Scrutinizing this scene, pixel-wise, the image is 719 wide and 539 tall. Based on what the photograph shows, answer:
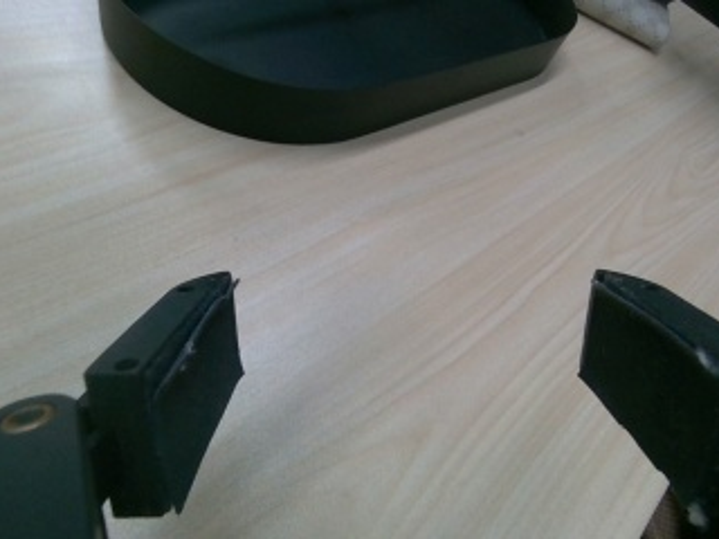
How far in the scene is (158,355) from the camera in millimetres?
68

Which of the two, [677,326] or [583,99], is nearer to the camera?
[677,326]

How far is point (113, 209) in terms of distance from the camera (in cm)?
16.3

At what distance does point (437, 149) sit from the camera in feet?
0.767

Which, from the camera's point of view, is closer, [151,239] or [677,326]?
[677,326]

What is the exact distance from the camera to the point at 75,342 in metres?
0.136

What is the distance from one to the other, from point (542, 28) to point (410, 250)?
9.51 inches

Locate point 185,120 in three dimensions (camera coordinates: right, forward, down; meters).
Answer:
(-0.070, 0.195, -0.060)

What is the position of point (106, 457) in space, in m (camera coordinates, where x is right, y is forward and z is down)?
(-0.034, 0.065, 0.025)

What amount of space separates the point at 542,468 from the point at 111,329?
5.56 inches

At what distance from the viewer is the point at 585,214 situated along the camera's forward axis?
0.792 ft

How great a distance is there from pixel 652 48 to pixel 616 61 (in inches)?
2.39

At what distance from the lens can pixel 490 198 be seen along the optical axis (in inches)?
8.89

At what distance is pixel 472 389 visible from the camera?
16.6 centimetres

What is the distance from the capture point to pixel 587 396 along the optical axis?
180 mm

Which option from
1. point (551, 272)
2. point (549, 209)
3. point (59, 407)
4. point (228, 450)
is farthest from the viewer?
point (549, 209)

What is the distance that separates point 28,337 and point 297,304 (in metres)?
0.077

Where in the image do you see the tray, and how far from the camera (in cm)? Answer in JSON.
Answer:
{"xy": [338, 68], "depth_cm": 24.4}
